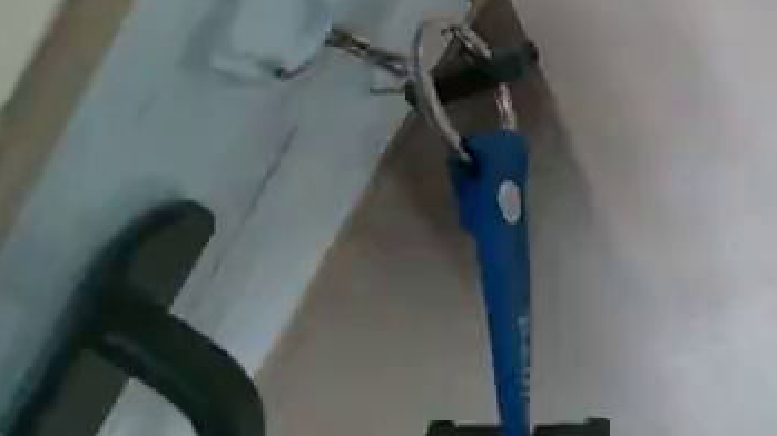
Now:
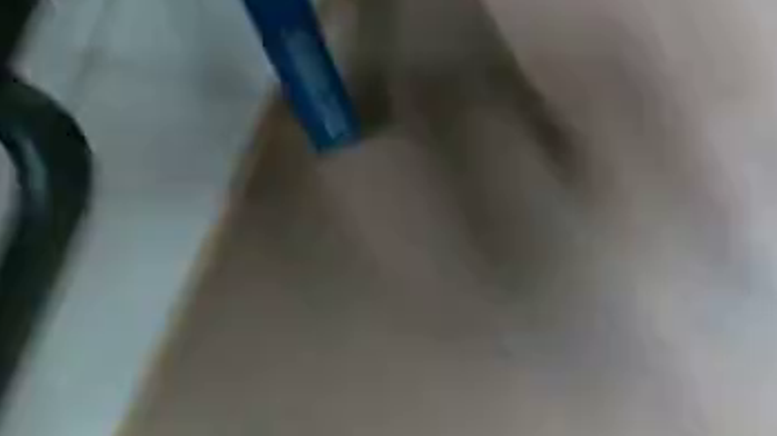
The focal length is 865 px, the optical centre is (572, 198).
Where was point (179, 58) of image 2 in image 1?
[290, 223]
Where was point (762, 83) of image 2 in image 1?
out of view
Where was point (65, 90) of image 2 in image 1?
[198, 290]
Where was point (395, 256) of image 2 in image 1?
[458, 384]
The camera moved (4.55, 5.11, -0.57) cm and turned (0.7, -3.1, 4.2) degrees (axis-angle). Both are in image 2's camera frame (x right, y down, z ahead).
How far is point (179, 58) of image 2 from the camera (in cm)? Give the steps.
Same point in image 1: (290, 223)
Lens distortion: small
Corrected for the turn = (290, 223) rotated by (-0.7, 3.1, -4.2) degrees = (344, 252)
Shift in y = 252 − 58 = 194 px
Pixels from centre = 252 − 198 = 54 px
Depth = (focal length × move down − pixels from centre × move ahead) / shift = (865 × 5.11 − 54 × (-0.57)) / 194 = (4420.15 − (-30.78)) / 194 = 4450.93 / 194 = 22.9 cm
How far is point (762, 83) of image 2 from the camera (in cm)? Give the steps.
Same point in image 1: out of view, so can't triangulate
Depth ≈ 29.2 cm
